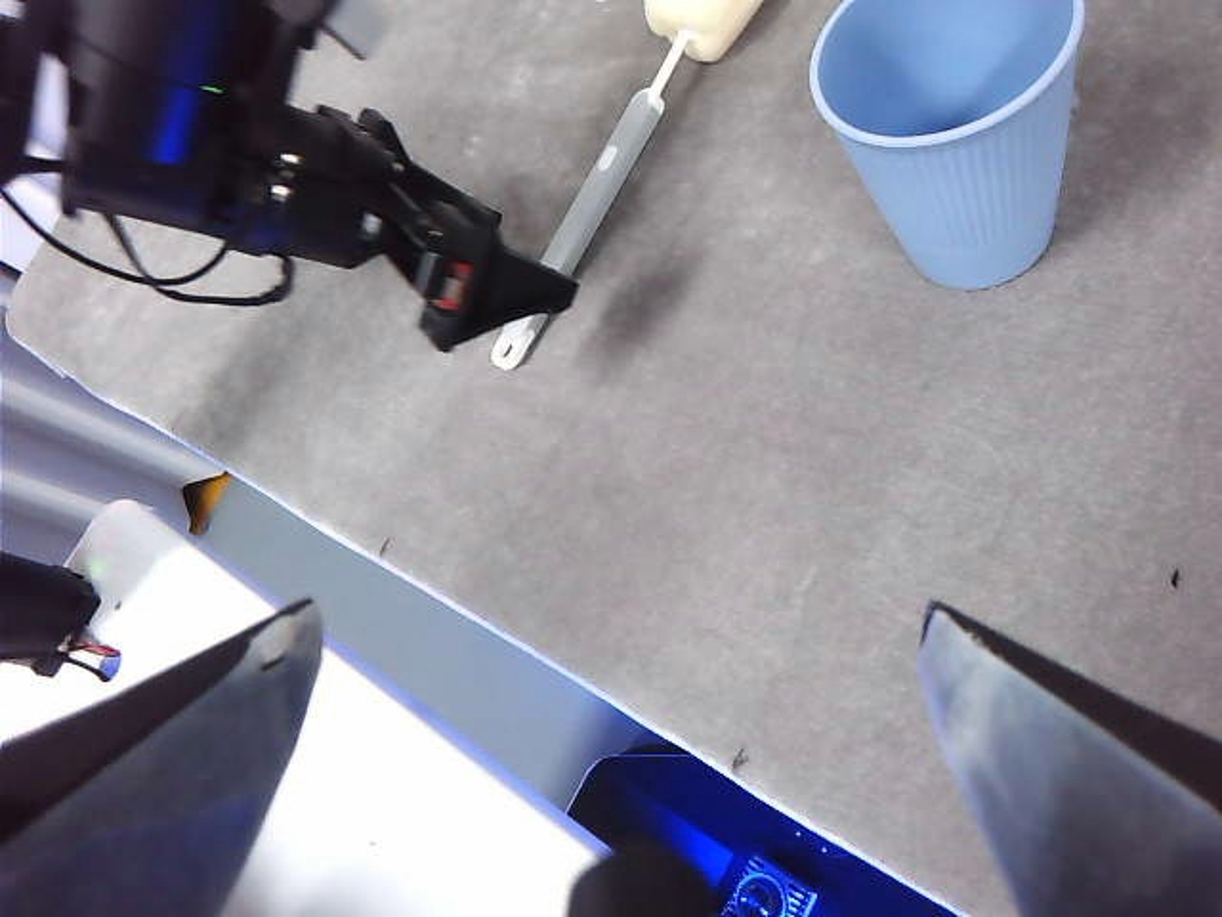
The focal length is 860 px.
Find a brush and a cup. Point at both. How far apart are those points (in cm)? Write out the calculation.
Brush: at (602, 191), depth ≈ 46.3 cm
Cup: at (955, 134), depth ≈ 25.9 cm
Gap across the image ≈ 12.0 cm
Depth gap = 46.3 - 25.9 = 20.4 cm
Straight-line distance = √(gap across the image² + depth gap²) = √(12.0² + 20.4²) = 23.7 cm
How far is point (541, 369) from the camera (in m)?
0.447
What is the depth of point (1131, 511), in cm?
29.8
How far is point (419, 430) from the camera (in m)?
0.472
